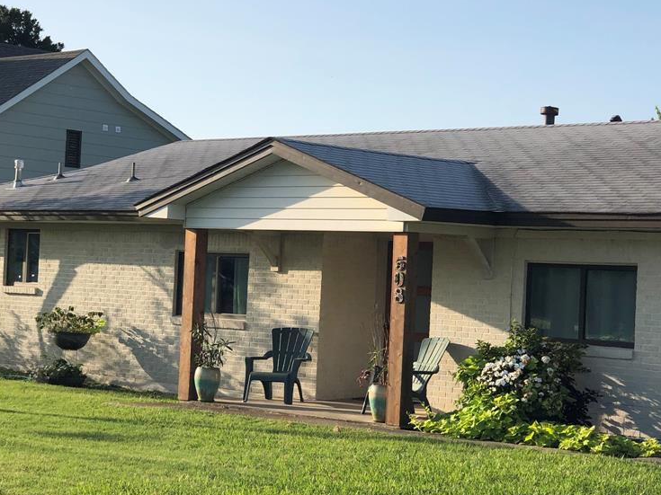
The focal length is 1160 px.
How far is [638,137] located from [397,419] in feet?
19.4

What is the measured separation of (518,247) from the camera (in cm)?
1522

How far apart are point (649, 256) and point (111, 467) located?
280 inches

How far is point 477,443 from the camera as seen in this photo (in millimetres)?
12990

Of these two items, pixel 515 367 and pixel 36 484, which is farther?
pixel 515 367

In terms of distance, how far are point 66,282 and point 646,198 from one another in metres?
10.2

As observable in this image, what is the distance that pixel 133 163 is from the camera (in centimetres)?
2045

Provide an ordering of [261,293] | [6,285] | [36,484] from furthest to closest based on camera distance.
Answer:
[6,285]
[261,293]
[36,484]

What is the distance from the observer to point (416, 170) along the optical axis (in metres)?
15.5

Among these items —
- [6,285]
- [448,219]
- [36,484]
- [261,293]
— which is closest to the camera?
[36,484]

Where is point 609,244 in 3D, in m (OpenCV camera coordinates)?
(3.45, -0.03, 14.40)

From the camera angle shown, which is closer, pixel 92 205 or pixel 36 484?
pixel 36 484

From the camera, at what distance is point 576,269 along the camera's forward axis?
14.9 meters

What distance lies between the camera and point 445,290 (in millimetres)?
15884

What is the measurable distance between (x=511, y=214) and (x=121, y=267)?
23.9 feet

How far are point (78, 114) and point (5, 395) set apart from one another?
1540 centimetres

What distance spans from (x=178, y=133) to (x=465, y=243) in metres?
18.3

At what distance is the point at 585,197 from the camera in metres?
14.6

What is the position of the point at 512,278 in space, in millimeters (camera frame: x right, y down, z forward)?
(2376, 399, 15234)

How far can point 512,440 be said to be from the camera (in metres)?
13.3

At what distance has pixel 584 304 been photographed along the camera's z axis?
14703 mm

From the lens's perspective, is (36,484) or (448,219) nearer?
(36,484)

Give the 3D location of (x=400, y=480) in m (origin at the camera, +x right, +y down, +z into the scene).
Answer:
(0.62, 2.05, 10.30)
